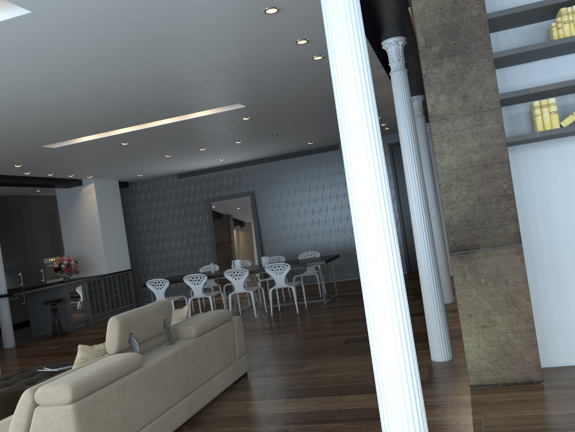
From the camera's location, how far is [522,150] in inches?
175

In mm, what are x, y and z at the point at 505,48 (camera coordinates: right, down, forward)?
(1702, -1302, 4461)

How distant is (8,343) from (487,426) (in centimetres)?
897

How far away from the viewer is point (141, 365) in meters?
3.94

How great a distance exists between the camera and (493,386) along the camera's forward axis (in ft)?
13.7

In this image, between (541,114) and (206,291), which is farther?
(206,291)

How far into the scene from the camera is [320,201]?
12.8 metres

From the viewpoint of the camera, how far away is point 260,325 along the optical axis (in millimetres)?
8409

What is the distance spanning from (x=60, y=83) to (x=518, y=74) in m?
3.99

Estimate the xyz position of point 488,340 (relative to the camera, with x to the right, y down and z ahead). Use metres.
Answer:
(1.46, 0.91, 4.17)

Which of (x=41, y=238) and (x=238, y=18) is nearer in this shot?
(x=238, y=18)

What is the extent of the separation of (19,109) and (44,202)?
8.74 meters

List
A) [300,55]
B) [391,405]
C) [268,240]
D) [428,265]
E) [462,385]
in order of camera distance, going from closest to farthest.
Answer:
[391,405] → [462,385] → [428,265] → [300,55] → [268,240]

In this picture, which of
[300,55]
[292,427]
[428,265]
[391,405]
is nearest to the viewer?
[391,405]

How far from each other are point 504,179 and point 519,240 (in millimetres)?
454

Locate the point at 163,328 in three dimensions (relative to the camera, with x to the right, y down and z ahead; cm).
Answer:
(-98, 89, 458)

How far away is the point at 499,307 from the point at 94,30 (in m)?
3.56

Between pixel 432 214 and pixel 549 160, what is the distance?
3.54 meters

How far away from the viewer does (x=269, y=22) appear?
14.9 feet

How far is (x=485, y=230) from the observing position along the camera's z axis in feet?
13.6

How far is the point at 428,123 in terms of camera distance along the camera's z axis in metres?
10.7

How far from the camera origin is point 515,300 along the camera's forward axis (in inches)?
162

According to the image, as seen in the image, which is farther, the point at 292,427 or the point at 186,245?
the point at 186,245
